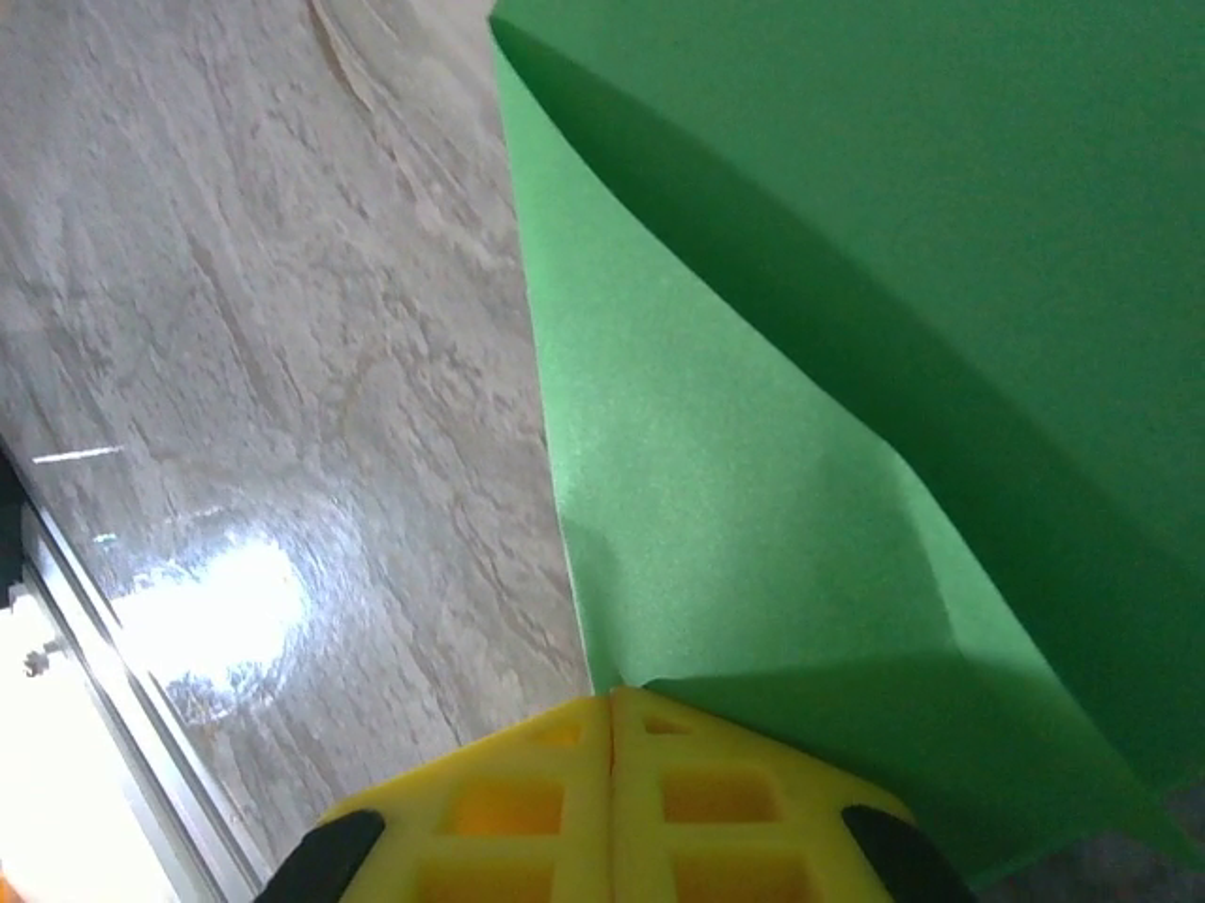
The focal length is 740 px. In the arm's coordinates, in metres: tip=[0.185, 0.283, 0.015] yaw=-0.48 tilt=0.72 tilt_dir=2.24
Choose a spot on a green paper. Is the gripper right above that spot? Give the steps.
Green paper: pixel (821, 230)
Where the gripper would land: (624, 722)
Error right in the picture ≈ 0.025 m
Error up in the picture ≈ 0.059 m
Picture right, in the arm's axes = (cos(yaw), sin(yaw)) = (cos(-0.48), sin(-0.48)) = (0.887, -0.462)
Picture up, in the arm's axes = (-sin(yaw), cos(yaw)) = (0.462, 0.887)
Move = error right * picture right + error up * picture up = 0.025 * (0.887, -0.462) + 0.059 * (0.462, 0.887) = (0.049, 0.041) m
Goal = tip + move = (0.185, 0.283) + (0.049, 0.041) = (0.234, 0.324) m
Length of the move = sqrt(0.049^2 + 0.041^2) = 0.064 m
Lined up (within 0.02 m)? 0.064 >= 0.02, so no
